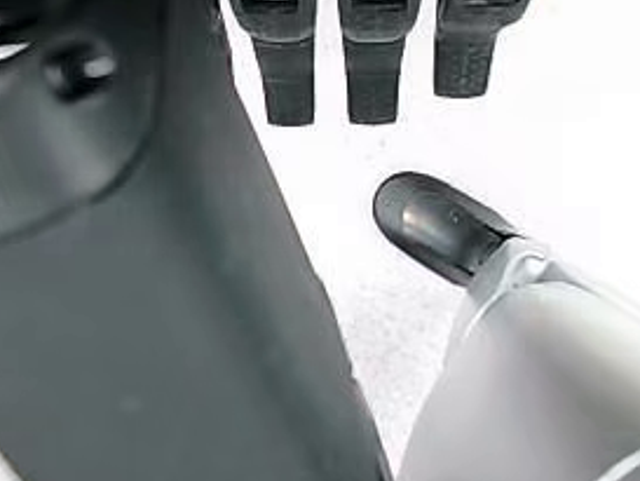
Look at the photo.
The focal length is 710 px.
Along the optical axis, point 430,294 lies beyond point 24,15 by 51.7cm.
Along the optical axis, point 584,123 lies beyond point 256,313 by 49.2cm.
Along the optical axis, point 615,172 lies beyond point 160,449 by 48.9cm.
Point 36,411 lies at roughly 6.7cm from the camera.
